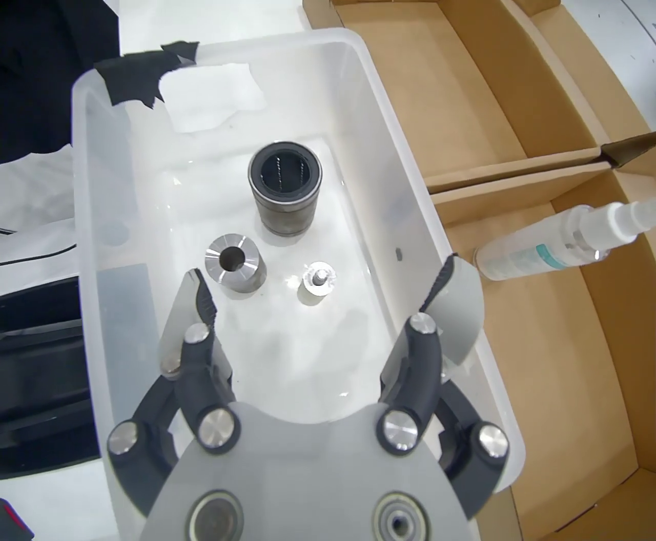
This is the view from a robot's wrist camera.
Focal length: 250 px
Q: The spot at pixel (539, 283) from the spot at pixel (433, 252), distance (mm)? Use a full sentence.
A: The distance separating the spot at pixel (539, 283) and the spot at pixel (433, 252) is roughly 188 millimetres.
Q: Judge whether the spot at pixel (202, 110) lies more than 330 millimetres away from the camera.
A: Nope
Q: Distance of the spot at pixel (433, 252) from the lens (mm)? Use a full sentence.
A: Along the camera's viewing axis, the spot at pixel (433, 252) is 141 millimetres out.
Q: How far into the scene is the spot at pixel (476, 17), counting from the camera (mm)? Use a full sentence.
A: The distance from the camera to the spot at pixel (476, 17) is 283 millimetres.
Q: Is it the case that the spot at pixel (299, 176) is closer to the camera than the spot at pixel (332, 142)?
A: Yep
Q: The spot at pixel (539, 283) — depth (mm)? Use a full sentence.
A: The camera sees the spot at pixel (539, 283) at a depth of 239 millimetres.
Q: Is the gap between the camera and the spot at pixel (504, 40) smaller than 160 millimetres?
A: Nope
